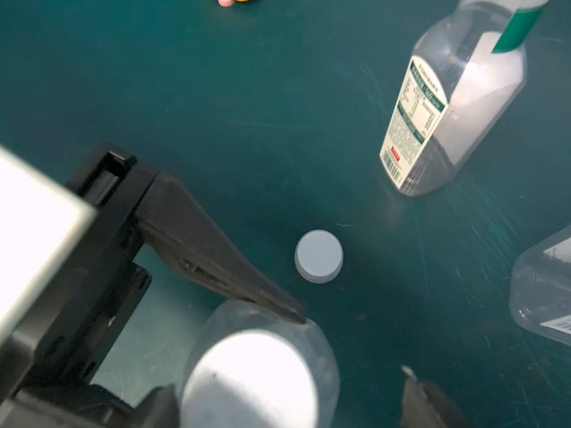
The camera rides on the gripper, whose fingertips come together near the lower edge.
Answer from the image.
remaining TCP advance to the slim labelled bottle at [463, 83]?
6.5 in
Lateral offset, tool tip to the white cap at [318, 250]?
1.0 in right
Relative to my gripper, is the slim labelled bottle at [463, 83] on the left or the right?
right
